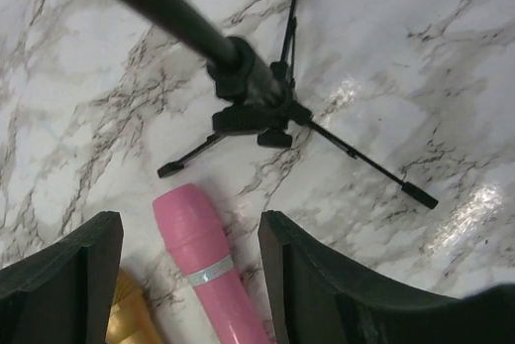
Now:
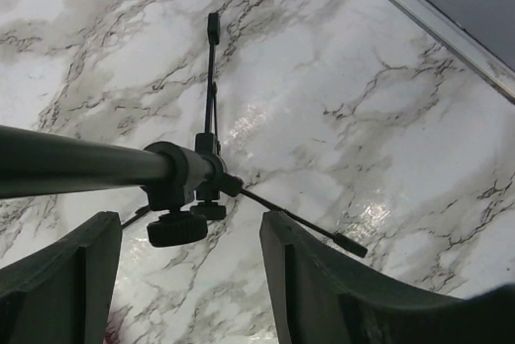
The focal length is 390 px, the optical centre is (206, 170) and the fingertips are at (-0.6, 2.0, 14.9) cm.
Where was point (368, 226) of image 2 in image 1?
[456, 155]
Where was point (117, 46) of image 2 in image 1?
out of view
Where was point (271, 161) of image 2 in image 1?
[349, 87]
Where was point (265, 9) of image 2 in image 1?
out of view
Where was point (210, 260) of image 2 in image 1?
[283, 188]
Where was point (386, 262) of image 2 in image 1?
[476, 193]
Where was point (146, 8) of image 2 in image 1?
out of view
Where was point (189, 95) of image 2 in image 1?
[266, 26]
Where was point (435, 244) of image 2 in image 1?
out of view
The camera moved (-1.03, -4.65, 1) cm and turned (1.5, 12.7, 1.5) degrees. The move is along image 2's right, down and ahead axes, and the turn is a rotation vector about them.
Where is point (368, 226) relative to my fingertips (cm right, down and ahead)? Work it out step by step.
Same point in image 1: (456, 155)
Lens distortion: small
With the camera's turn undone = (456, 155) rotated by (-1.5, -12.7, -1.5) degrees = (347, 161)
Shift in y = 161 − 226 = -65 px
Pixels from centre = 161 − 170 = -9 px
Depth = (focal length × move down − pixels from centre × move ahead) / shift = (390 × (-4.65) − (-9) × 1) / (-65) = (-1813.5 − (-9)) / (-65) = -1804.5 / (-65) = 27.8 cm
Right of the camera = (x − centre x) × depth / focal length = (368 − 206) × 27.8 / 390 = 11.5 cm
Down from the camera = (y − centre y) × depth / focal length = (226 − 170) × 27.8 / 390 = 4.0 cm
From the fingertips = (right, down, depth) − fingertips = (11.5, 4.0, 27.8) − (-0.6, 2.0, 14.9) = (12.1, 2.0, 12.9) cm
Would closing now pinch that exact spot? no
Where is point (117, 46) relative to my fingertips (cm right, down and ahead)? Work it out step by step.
Same point in image 1: out of view, so can't triangulate
Depth ≈ 30.0 cm
Right of the camera = (x − centre x) × depth / focal length = (117 − 206) × 30.0 / 390 = -6.8 cm
Down from the camera = (y − centre y) × depth / focal length = (46 − 170) × 30.0 / 390 = -9.5 cm
From the fingertips = (right, down, depth) − fingertips = (-6.8, -9.5, 30.0) − (-0.6, 2.0, 14.9) = (-6.2, -11.5, 15.1) cm
Would closing now pinch that exact spot? no
